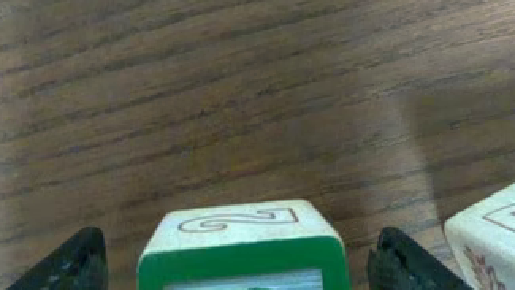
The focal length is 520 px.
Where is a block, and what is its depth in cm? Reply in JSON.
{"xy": [243, 267], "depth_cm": 7.2}
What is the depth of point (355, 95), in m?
0.105
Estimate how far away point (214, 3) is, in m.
0.106
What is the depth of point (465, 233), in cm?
9.5
